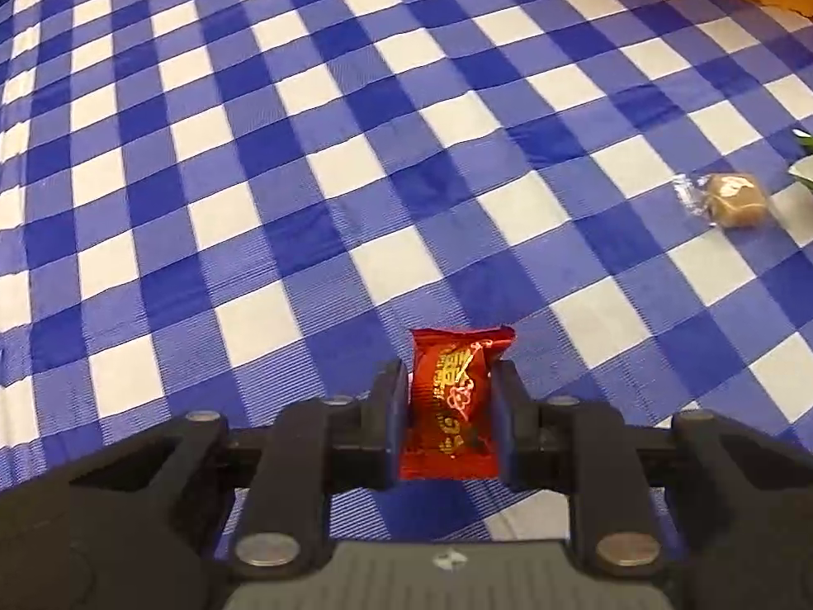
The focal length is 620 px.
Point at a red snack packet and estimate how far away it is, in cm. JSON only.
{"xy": [448, 437], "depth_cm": 14.2}
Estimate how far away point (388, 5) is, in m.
0.325
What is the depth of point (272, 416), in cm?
19.7
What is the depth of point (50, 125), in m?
0.285
